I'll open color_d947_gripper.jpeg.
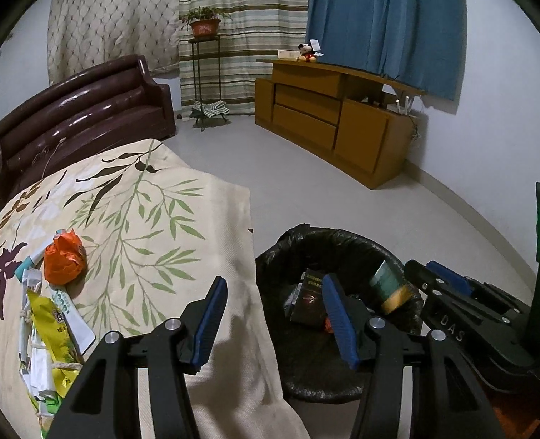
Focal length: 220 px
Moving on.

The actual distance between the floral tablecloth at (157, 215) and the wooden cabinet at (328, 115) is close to 136.7 centimetres.
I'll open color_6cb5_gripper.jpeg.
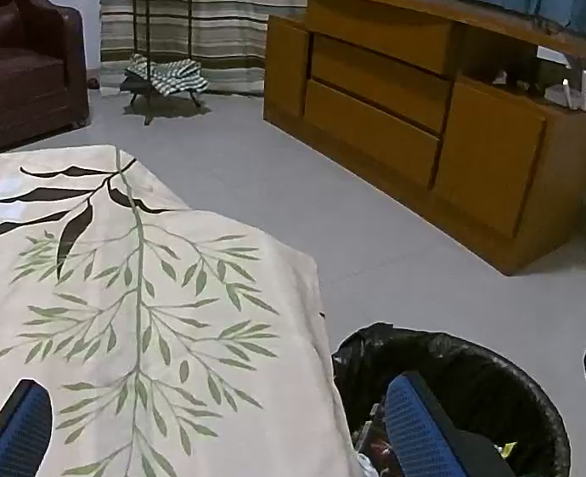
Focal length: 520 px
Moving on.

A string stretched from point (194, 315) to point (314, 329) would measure 8.9 centimetres.
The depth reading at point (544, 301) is 137.7 centimetres.
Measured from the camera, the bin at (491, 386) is 45.7 centimetres away.
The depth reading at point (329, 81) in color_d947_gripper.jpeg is 110.7 centimetres.
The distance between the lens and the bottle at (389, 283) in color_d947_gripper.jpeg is 28.1 centimetres.
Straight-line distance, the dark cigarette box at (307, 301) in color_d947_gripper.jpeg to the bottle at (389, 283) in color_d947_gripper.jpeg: 12.9 centimetres.
